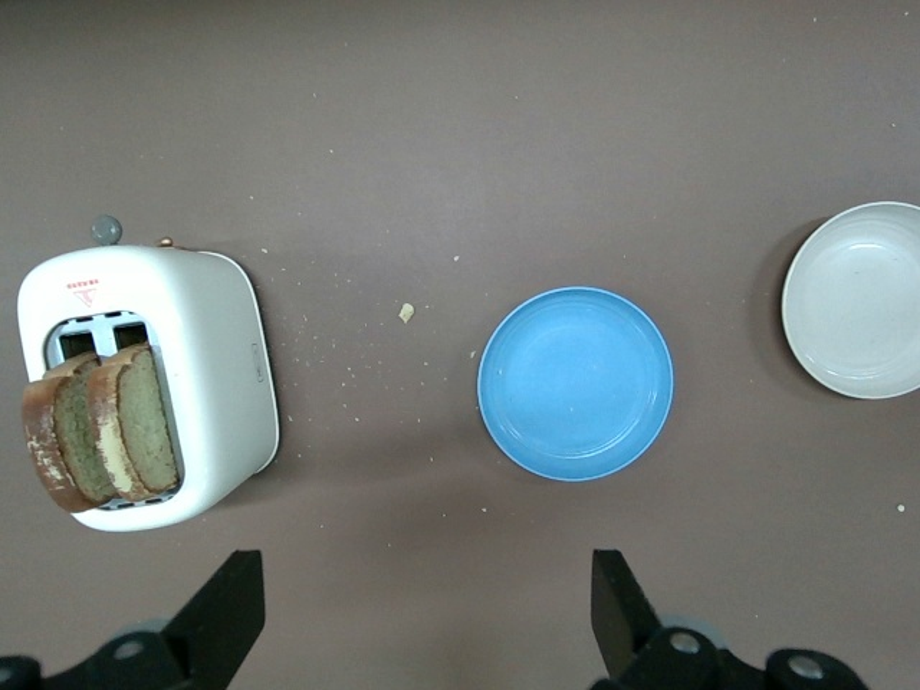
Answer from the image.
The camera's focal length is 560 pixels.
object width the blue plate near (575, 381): 20 cm.
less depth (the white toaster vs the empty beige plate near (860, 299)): The white toaster.
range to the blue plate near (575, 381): 58 cm.
